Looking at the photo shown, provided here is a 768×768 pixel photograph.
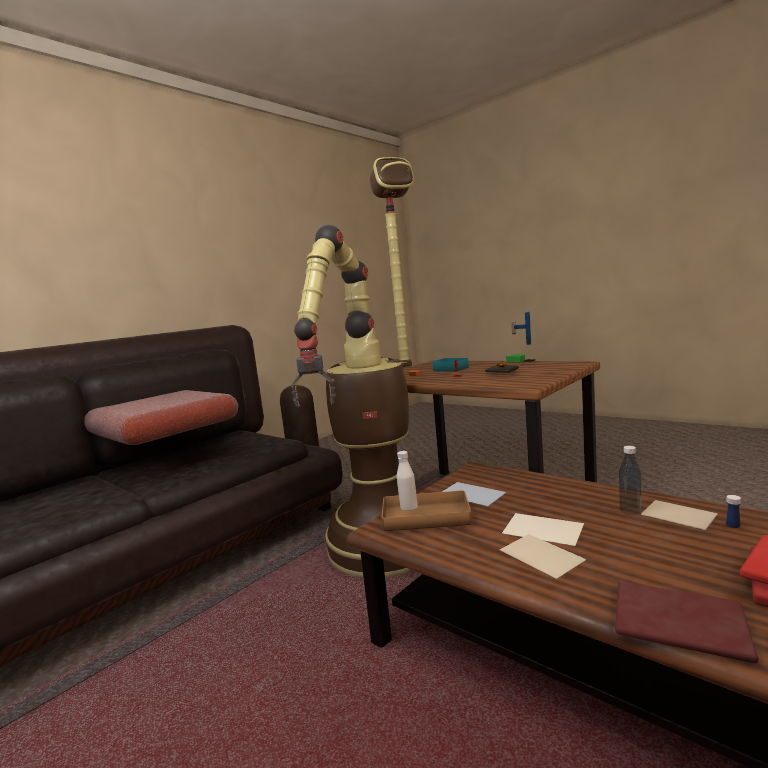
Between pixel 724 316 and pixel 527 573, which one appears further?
pixel 724 316

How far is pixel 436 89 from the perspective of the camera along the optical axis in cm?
405.9

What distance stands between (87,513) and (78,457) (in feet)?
1.549

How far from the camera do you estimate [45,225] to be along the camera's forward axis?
280.7cm

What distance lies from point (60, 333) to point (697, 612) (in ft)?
10.844

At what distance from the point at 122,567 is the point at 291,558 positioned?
2.432ft

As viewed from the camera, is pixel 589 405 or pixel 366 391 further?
pixel 589 405

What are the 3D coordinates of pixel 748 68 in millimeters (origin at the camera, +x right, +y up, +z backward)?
(2412, 2088, -3176)

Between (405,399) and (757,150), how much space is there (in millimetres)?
3119

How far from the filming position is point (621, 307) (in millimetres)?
3968

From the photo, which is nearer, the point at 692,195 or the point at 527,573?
the point at 527,573

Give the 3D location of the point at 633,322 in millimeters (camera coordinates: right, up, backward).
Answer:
(2043, 504, -3930)

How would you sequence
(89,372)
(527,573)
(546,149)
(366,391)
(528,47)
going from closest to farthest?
(527,573), (366,391), (89,372), (528,47), (546,149)

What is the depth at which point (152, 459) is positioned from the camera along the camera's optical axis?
2512mm

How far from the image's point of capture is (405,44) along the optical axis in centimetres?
329.0

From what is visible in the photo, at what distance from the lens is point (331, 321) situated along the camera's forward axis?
177.08 inches

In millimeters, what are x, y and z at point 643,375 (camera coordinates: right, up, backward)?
(2140, 70, -3958)

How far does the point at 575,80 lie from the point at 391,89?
1.484 meters

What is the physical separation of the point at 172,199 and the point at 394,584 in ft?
9.641

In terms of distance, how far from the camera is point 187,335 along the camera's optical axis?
2729 mm

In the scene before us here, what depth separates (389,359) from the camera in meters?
2.295

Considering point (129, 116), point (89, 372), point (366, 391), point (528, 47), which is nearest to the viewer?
point (366, 391)

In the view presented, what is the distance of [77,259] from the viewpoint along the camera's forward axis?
2.935 meters
